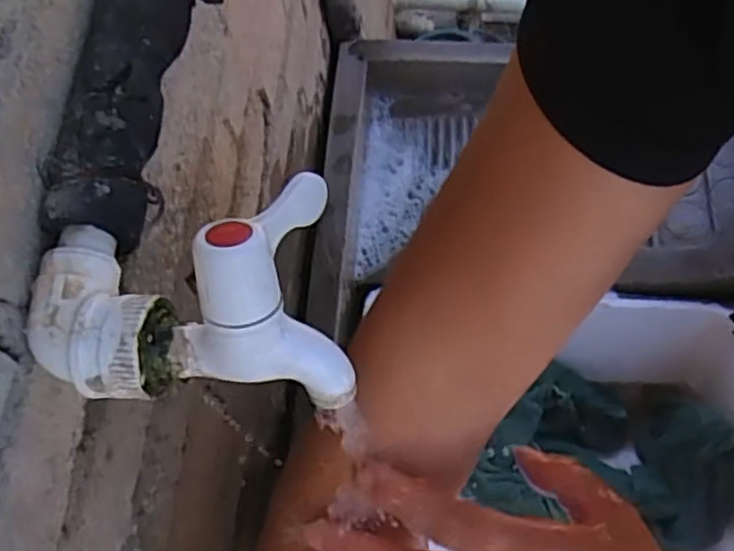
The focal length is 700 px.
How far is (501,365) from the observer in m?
0.30

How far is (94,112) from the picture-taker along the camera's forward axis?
0.29 m

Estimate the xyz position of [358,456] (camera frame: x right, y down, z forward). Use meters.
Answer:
(-0.003, 0.076, 0.297)

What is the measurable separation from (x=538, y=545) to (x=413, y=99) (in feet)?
2.15

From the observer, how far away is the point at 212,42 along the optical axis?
0.47 metres

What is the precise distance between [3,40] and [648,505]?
0.66 metres

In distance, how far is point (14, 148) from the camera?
272 millimetres

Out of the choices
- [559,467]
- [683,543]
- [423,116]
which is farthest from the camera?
[423,116]

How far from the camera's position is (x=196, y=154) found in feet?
1.44

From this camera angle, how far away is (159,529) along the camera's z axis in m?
0.41

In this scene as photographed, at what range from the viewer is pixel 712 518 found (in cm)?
64.8

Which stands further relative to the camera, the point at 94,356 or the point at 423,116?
the point at 423,116

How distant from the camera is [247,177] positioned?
54.2cm

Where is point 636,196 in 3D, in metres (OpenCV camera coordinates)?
(0.091, -0.027, 0.231)

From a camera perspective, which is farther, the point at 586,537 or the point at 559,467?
the point at 559,467

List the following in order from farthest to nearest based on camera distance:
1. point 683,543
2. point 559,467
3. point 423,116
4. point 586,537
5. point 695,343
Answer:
1. point 423,116
2. point 695,343
3. point 683,543
4. point 559,467
5. point 586,537

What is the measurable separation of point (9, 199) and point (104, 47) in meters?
0.08

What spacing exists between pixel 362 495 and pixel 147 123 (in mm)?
180

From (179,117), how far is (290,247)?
11.05 inches

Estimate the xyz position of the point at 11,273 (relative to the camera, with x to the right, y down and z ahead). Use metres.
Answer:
(-0.130, -0.001, 0.272)

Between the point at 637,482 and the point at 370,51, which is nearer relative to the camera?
the point at 637,482

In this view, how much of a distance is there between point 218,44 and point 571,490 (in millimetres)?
357

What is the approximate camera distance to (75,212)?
277 millimetres
